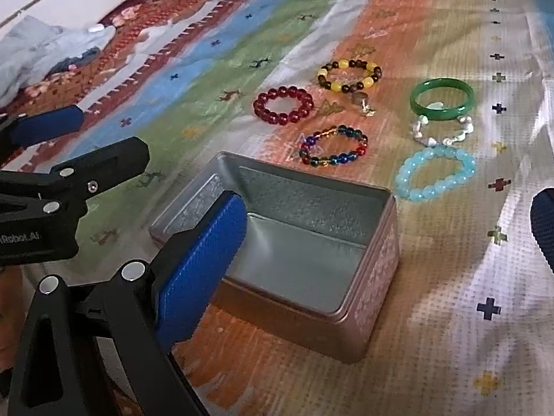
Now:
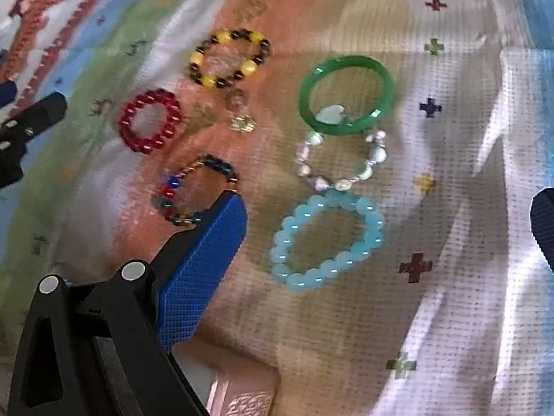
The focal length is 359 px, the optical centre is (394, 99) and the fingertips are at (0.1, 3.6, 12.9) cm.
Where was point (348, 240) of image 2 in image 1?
[451, 172]
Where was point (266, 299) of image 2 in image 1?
[392, 206]
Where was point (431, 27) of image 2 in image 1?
[495, 68]
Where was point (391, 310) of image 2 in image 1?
[485, 206]
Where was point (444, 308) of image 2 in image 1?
[522, 202]
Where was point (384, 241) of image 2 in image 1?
[476, 172]
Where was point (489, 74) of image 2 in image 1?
[535, 92]
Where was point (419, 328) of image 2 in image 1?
[507, 213]
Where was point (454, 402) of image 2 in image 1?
[535, 271]
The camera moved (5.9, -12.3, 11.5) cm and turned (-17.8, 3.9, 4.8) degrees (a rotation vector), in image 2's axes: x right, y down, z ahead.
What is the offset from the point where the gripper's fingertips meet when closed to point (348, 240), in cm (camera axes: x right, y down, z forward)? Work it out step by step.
Same point in image 1: (451, 172)
Lens distortion: small
With the camera's turn undone = (451, 172) rotated by (17.8, -3.9, -4.8) degrees = (427, 55)
Parallax in y = 55 - 240 = -185 px
Pixels from centre = 55 - 99 = -44 px
Depth = (focal length * move down - pixels from centre * move ahead) / parallax = (359 * (-12.3) - (-44) * 11.5) / (-185) = (-4415.7 - (-506)) / (-185) = -3909.7 / (-185) = 21.1 cm
Right of the camera ≈ -2.9 cm
Down from the camera ≈ 8.8 cm
From the fingertips = (right, down, depth) - fingertips = (-2.9, 8.8, 21.1) - (0.1, 3.6, 12.9) = (-3.0, 5.2, 8.2) cm
If I closed now, would that point be between the fingertips? no
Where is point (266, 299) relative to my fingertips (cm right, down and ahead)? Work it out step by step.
Same point in image 1: (392, 206)
Lens distortion: too large to triangulate
Depth by eye ≈ 18.2 cm
Right of the camera ≈ -7.7 cm
Down from the camera ≈ 12.1 cm
From the fingertips = (right, down, depth) - fingertips = (-7.7, 12.1, 18.2) - (0.1, 3.6, 12.9) = (-7.8, 8.5, 5.3) cm
If I closed now, would that point be between the fingertips? no
